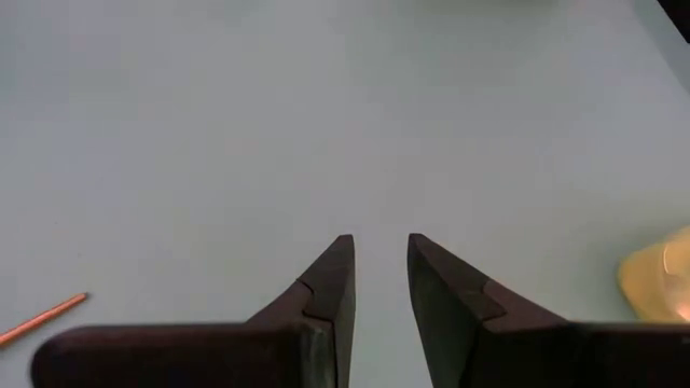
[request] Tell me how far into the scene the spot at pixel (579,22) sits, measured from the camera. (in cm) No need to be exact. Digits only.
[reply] 31
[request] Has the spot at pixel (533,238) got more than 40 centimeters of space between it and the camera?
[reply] No
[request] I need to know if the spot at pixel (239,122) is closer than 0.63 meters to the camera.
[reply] Yes
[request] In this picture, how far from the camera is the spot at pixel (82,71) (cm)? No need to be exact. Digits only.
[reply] 28
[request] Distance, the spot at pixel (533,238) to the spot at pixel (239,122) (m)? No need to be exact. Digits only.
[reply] 0.23
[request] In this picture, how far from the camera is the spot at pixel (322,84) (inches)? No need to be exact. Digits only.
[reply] 11
